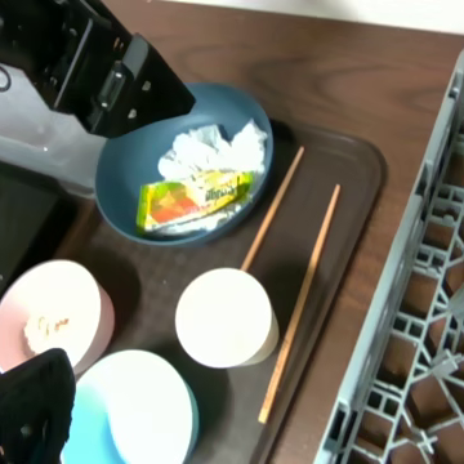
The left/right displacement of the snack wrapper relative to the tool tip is 101 mm to the left.
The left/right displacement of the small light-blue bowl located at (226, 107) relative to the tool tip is 55 mm to the left.
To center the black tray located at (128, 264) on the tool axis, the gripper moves 160 mm to the left and 154 mm down.
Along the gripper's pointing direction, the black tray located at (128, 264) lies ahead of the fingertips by 329 mm.
